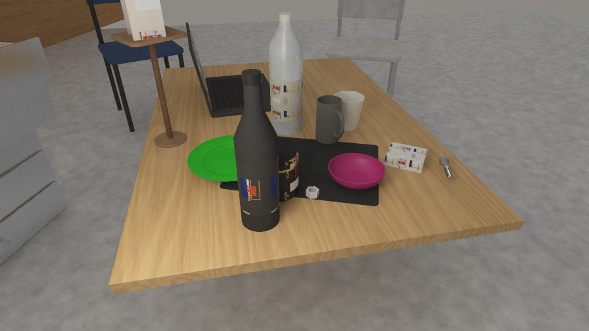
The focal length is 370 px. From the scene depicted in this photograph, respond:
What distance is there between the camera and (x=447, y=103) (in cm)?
272.4

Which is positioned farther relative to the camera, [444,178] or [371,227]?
[444,178]

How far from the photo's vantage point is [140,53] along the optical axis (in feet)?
7.214

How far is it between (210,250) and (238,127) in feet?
0.757

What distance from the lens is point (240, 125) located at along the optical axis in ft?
2.027

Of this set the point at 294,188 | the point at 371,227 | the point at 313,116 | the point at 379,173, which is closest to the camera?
the point at 371,227

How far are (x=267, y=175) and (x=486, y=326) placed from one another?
1019 mm

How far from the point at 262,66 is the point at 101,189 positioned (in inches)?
40.38

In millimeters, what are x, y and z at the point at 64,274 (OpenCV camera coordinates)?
(-863, 409, 1401)

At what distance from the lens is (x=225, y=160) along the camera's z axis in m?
0.915

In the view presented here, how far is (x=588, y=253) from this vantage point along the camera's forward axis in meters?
1.490

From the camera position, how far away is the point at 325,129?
970 millimetres

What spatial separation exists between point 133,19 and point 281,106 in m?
0.396

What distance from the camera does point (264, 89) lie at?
1.289m

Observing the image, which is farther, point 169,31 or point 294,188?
point 169,31

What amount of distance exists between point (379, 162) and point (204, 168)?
1.338 feet

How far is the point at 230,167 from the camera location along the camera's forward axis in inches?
35.05

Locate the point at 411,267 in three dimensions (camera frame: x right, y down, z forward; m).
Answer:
(0.449, 0.391, 1.428)

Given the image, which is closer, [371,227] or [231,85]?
[371,227]

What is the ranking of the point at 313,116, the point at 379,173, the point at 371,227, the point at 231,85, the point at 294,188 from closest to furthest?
the point at 371,227 → the point at 294,188 → the point at 379,173 → the point at 313,116 → the point at 231,85

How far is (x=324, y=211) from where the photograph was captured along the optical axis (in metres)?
0.763

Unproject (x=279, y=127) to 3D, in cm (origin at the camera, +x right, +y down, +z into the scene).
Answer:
(-4.1, -10.4, 102.8)

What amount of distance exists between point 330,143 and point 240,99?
0.387 m
